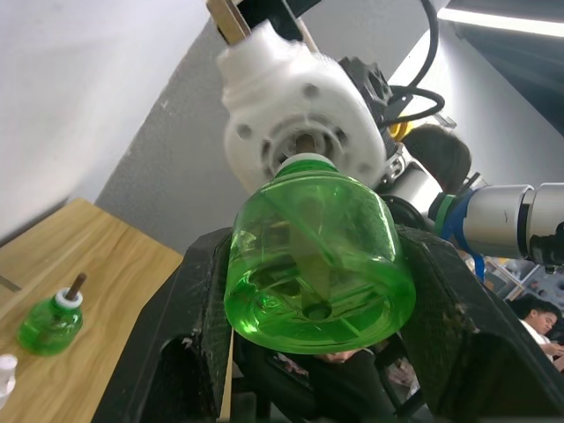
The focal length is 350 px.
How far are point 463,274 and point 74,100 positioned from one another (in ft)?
1.211

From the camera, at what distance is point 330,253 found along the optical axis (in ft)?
0.231

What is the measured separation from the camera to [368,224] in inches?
3.14

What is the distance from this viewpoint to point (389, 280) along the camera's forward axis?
0.072 metres

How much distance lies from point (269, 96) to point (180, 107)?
2.045 ft

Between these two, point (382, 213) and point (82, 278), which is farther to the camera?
point (82, 278)

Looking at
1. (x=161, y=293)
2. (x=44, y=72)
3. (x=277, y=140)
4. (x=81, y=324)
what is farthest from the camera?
(x=81, y=324)

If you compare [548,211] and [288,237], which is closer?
[288,237]

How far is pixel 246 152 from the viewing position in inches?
5.22

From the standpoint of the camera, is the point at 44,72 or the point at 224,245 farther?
the point at 44,72

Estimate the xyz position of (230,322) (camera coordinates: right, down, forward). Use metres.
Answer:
(-0.012, 0.027, 0.083)

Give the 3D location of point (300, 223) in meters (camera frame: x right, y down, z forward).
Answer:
(0.004, 0.003, 0.077)

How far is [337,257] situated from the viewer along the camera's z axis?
0.070 m

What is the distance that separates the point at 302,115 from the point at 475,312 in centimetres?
8.8

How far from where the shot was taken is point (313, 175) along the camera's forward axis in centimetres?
8.8

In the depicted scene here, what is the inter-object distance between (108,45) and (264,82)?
28.4cm

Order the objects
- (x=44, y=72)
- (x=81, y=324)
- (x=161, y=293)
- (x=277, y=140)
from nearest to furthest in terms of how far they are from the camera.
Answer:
(x=161, y=293) < (x=277, y=140) < (x=44, y=72) < (x=81, y=324)

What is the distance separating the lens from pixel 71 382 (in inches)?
11.67

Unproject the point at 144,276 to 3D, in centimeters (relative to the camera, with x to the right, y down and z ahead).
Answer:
(-19.0, 9.4, 48.4)

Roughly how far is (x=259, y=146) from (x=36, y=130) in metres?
0.267

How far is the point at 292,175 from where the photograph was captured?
9.0 cm

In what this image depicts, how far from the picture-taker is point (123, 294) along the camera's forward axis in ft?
1.398

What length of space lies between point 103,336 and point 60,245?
146mm
